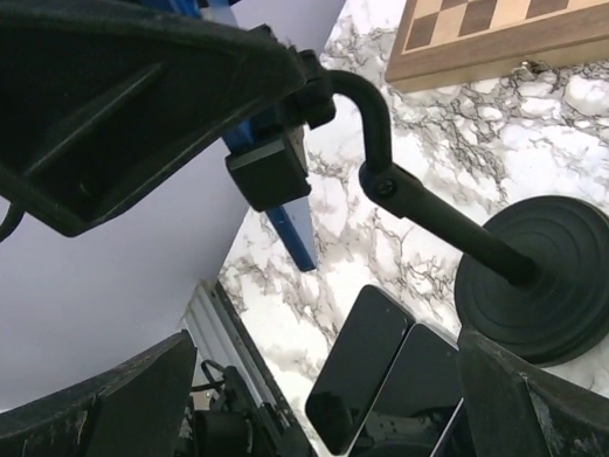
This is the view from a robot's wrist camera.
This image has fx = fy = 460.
would the gripper's fingertips end up short of the stand seen at 546,271 after going 2 in forward?
[A] Yes
[B] No
Answer: A
Would the stand seen at 546,271 have to shift to the right or to the left to be centred horizontally in the shot?
[A] left
[B] right
Answer: A
Using the wrist camera's axes, express the position of the stand seen at 546,271 relative to the phone seen at 365,350 as left/right, up/down and forward/back distances.
[A] 4.1 in to the left, 2.6 in up, 4.8 in back
[B] 4.1 in to the left, 2.6 in down, 4.8 in back
[C] 4.1 in to the right, 2.6 in down, 4.8 in back
[D] 4.1 in to the right, 2.6 in up, 4.8 in back
Answer: D
To bring the phone seen at 365,350 to the black round disc seen at 548,320, is the motion to the right or to the left in the image?
[A] left
[B] right
Answer: B
